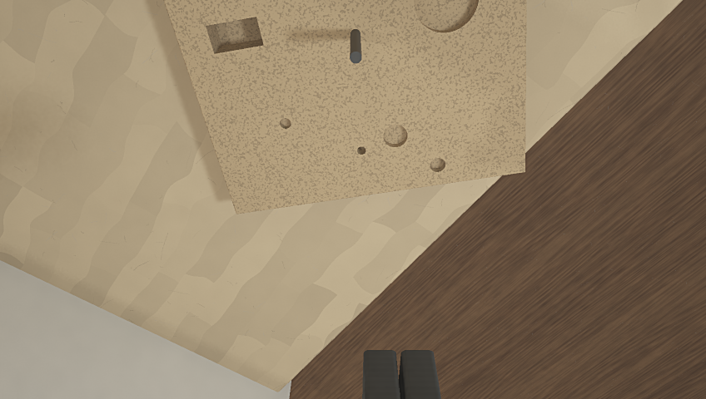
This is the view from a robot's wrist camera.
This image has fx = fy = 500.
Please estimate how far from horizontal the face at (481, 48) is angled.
~0°
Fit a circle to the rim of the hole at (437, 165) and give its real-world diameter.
~1 centimeter
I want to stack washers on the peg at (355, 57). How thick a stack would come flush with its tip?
~5 centimeters
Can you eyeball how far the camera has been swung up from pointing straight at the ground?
~31°
